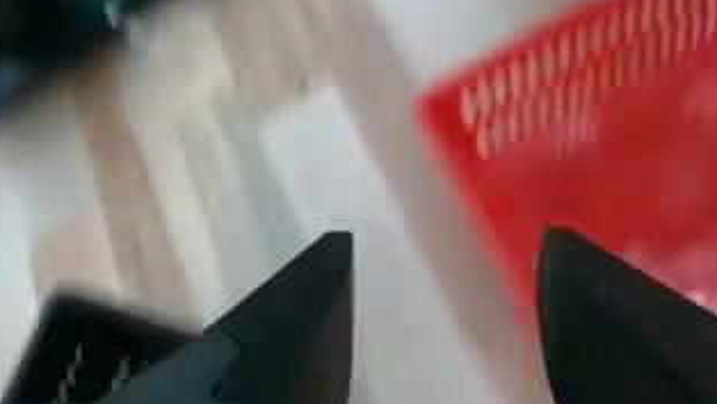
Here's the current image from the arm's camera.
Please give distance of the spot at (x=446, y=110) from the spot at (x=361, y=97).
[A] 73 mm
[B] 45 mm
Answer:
A
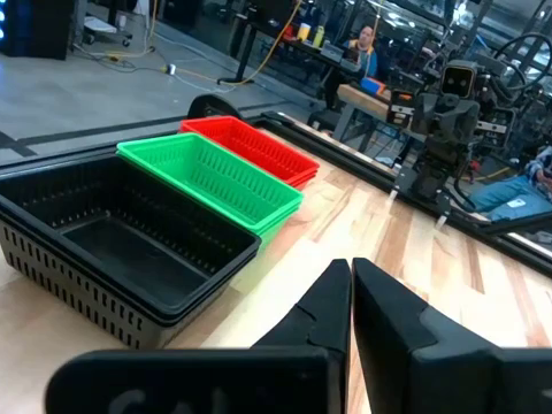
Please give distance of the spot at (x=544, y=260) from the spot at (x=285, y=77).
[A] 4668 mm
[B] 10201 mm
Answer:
A
